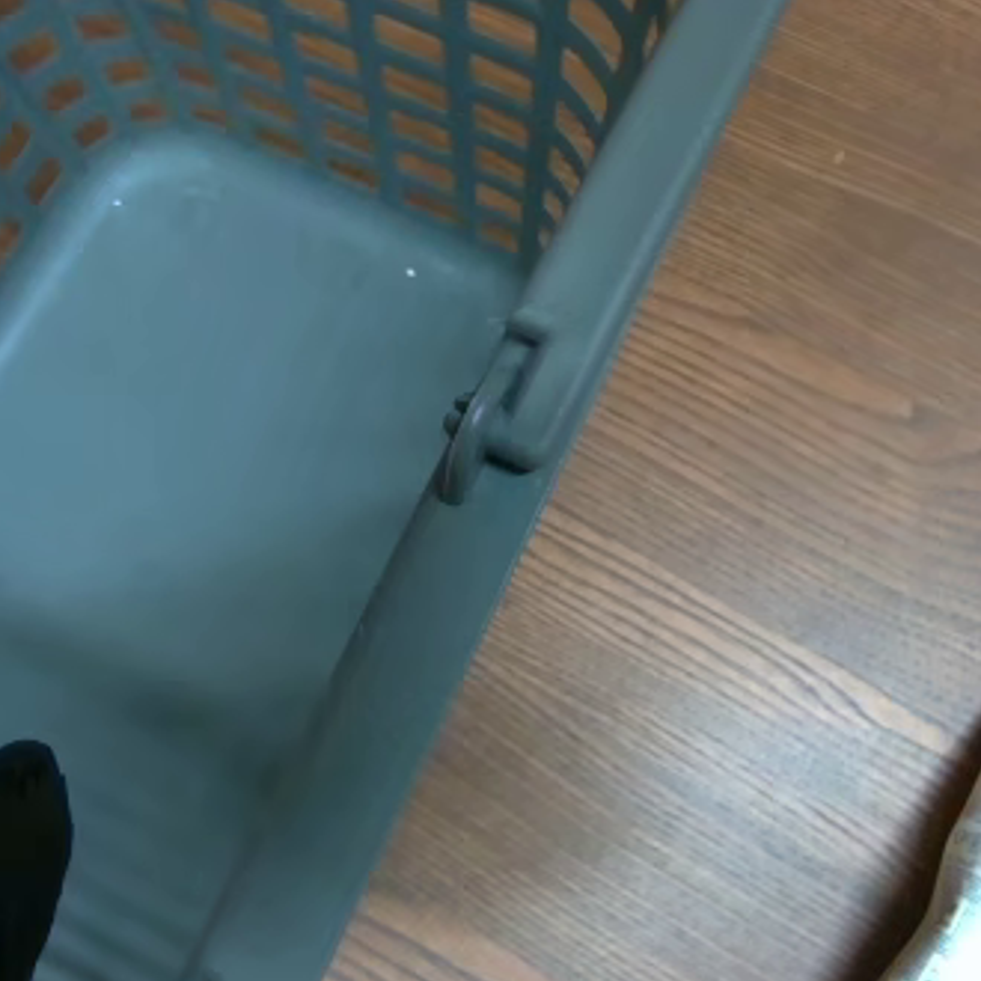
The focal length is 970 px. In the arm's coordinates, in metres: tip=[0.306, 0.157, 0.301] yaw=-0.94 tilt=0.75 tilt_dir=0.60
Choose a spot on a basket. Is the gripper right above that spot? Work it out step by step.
Basket: at (138, 218)
Going straight down, the gripper lands at: (538, 760)
Error right in the image ~ -0.180 m
Error up in the image ~ 0.226 m
Image right, in the arm's axes = (cos(yaw), sin(yaw)) = (cos(-0.94), sin(-0.94)) = (0.590, -0.808)
Image up, in the arm's axes = (-sin(yaw), cos(yaw)) = (0.808, 0.590)
Move = error right * image right + error up * image up = -0.180 * (0.590, -0.808) + 0.226 * (0.808, 0.590) = (0.076, 0.279) m
Target = tip + move = (0.306, 0.157) + (0.076, 0.279) = (0.382, 0.436) m
Length of the move = sqrt(0.076**2 + 0.279**2) = 0.289 m
Lined up (within 0.02 m)? 0.289 >= 0.02, so no
